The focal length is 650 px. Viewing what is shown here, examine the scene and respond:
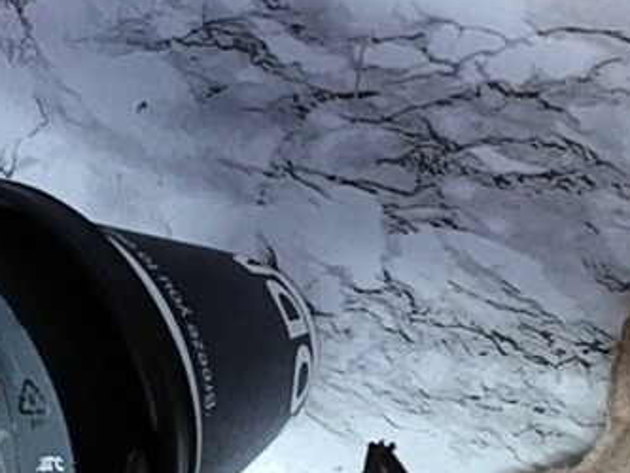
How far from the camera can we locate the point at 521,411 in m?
0.180

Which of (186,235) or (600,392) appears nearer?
(600,392)

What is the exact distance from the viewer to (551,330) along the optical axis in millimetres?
178

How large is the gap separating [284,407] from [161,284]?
6.3 cm

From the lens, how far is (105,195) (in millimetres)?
239

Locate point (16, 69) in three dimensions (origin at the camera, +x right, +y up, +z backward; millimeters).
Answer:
(-133, 73, -264)

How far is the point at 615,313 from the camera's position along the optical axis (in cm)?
17.1

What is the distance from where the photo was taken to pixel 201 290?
0.405 ft

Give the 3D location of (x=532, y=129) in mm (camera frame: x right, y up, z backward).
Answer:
(64, 30, -182)

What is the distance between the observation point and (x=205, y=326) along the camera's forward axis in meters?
0.117

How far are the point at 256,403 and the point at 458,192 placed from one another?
0.299ft

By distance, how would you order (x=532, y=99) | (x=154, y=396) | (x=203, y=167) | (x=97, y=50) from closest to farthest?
(x=154, y=396), (x=532, y=99), (x=203, y=167), (x=97, y=50)

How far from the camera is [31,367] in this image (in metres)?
0.087

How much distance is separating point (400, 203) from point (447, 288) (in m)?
0.029

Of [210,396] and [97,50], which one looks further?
[97,50]

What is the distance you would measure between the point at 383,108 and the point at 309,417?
0.326 ft

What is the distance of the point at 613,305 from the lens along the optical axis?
171mm

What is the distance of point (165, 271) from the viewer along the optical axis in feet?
0.376

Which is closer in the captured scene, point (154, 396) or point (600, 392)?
point (154, 396)

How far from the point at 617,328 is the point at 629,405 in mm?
22

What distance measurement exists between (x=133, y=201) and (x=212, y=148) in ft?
0.125

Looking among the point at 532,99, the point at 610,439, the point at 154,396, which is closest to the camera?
the point at 154,396

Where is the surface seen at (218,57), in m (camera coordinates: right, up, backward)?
(-0.034, 0.063, -0.223)
